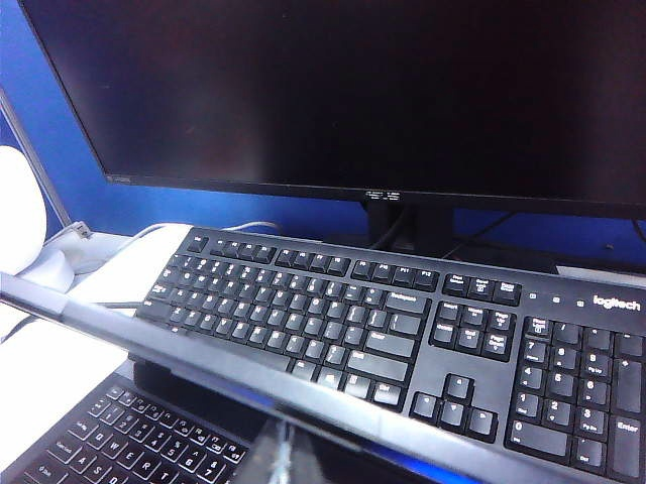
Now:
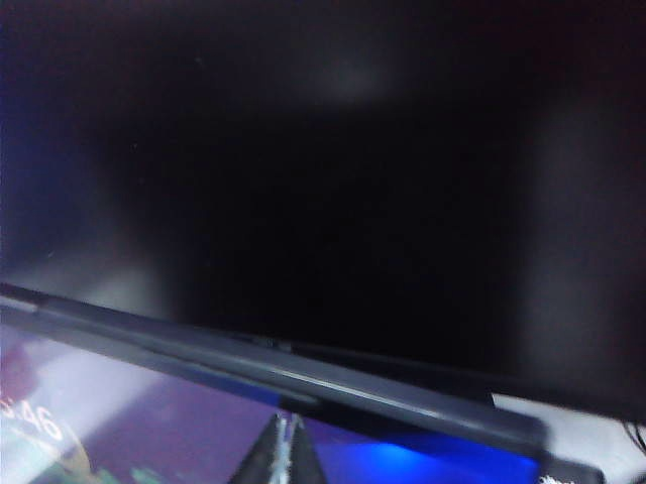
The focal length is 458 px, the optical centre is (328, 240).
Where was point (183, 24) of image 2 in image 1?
out of view
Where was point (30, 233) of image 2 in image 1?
[171, 110]
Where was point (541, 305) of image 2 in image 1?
[623, 124]
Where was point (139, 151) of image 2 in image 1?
[286, 19]
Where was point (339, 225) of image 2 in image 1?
[456, 70]
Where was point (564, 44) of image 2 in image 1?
out of view
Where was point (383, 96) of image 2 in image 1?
out of view
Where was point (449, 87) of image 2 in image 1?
out of view
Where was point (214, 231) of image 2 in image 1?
[342, 89]
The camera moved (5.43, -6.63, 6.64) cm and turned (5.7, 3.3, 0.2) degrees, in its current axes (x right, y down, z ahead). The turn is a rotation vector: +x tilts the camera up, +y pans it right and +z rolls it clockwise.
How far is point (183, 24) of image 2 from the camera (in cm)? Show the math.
Match in image 1: out of view, so can't triangulate
Depth ≈ 19.6 cm
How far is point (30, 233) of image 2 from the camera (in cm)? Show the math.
Match in image 1: (171, 110)
Lens distortion: small
With the camera's turn undone = (171, 110) rotated by (-5.7, -3.3, -0.2) degrees = (145, 156)
Shift in x = 145 - 30 = 115 px
Pixels from centre = 145 - 328 = -183 px
Depth = (focal length · move right - pixels from centre · move ahead) / shift = (458 · 5.43 - (-183) · 6.64) / 115 = (2486.94 - (-1215.12)) / 115 = 3702.06 / 115 = 32.2 cm
